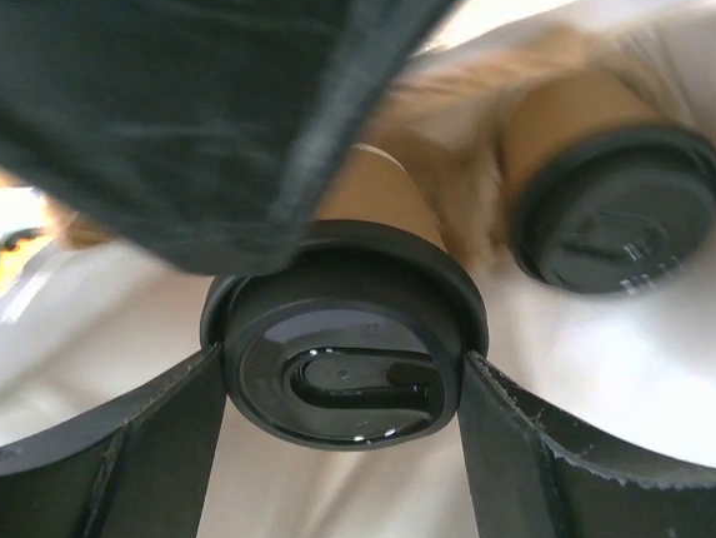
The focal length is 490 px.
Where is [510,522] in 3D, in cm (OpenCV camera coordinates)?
(2.8, 4.7, 8.8)

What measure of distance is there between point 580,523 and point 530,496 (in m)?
0.018

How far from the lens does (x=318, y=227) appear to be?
12.8 centimetres

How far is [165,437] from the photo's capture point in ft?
0.318

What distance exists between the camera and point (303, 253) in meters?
0.128

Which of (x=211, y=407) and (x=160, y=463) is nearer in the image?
(x=160, y=463)

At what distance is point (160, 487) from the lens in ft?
0.309

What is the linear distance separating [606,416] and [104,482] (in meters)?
0.275

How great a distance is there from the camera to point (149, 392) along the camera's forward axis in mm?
103

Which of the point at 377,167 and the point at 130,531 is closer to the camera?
the point at 130,531

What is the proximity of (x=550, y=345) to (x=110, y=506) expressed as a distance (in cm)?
24.8

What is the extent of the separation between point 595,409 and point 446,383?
0.607 feet

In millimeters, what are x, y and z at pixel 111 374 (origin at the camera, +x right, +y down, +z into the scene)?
(-168, 72, 332)

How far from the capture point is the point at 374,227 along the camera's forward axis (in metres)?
0.129

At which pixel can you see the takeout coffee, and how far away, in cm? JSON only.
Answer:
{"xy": [341, 372], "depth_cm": 14.1}

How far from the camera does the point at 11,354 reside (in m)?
0.308

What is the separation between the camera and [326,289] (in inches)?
4.74

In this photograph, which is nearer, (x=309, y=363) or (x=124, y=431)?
(x=124, y=431)
